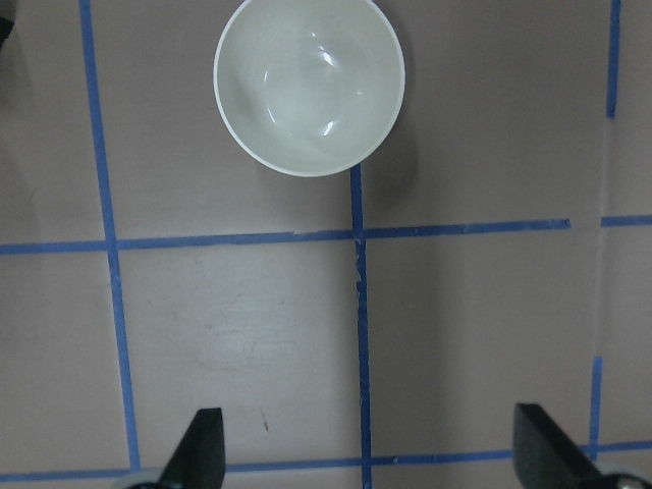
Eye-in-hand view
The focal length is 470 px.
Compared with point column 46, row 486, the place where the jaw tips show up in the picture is higher.
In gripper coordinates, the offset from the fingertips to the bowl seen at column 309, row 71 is 3.3 cm left, 18.5 cm up and 29.2 cm forward.
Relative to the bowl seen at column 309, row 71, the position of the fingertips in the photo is lower.
